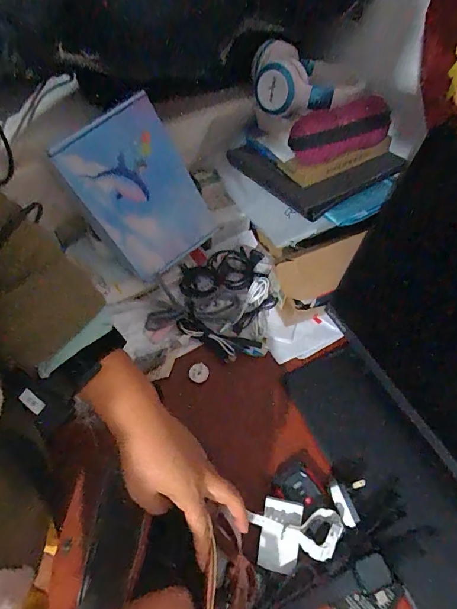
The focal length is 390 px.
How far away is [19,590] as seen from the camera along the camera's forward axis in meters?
0.415

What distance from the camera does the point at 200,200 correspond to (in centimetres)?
67.8

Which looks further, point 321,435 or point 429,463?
point 321,435

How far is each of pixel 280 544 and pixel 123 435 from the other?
275mm

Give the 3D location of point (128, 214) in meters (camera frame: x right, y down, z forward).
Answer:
(-0.159, -0.143, 0.618)

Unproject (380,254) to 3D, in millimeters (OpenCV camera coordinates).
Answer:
(228, -75, 582)

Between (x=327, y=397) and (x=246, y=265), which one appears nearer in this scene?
(x=327, y=397)

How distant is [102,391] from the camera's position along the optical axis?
1.181 ft

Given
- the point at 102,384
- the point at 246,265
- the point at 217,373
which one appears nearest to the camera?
the point at 102,384

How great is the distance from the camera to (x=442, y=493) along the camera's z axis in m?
0.509

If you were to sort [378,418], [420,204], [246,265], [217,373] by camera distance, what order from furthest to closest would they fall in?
[246,265] > [217,373] > [378,418] > [420,204]

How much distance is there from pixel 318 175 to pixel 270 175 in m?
0.101

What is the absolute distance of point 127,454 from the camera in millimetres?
368

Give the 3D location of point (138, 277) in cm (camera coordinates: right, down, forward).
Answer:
(-16.3, -5.0, 69.8)

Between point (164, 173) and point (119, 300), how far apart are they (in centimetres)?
23.7

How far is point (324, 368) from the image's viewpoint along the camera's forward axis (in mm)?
645

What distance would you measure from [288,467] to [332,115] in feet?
1.696

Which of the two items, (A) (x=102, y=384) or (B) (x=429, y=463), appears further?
(B) (x=429, y=463)

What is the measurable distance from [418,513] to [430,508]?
1.6 cm

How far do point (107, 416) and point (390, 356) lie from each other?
43.1cm

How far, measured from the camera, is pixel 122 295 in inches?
27.55

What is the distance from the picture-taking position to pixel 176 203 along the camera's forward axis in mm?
656

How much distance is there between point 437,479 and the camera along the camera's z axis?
0.516 m
